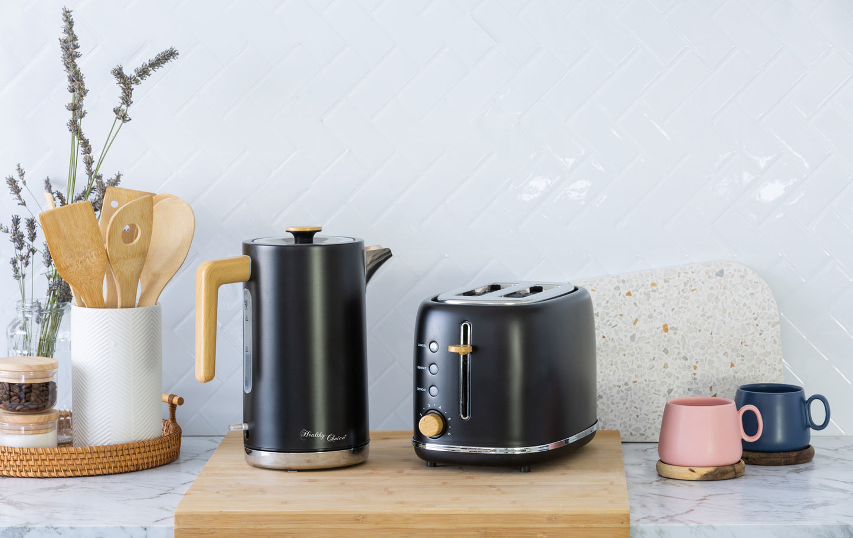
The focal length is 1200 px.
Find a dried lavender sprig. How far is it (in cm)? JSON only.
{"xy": [75, 102], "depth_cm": 135.8}
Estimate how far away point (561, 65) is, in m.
1.418
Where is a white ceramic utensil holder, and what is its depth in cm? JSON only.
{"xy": [117, 374], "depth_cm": 127.7}
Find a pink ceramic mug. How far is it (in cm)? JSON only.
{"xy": [703, 432], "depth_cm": 123.4}
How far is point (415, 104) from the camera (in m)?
1.434
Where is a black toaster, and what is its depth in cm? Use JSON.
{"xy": [504, 374], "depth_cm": 119.5}
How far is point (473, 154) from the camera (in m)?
1.432
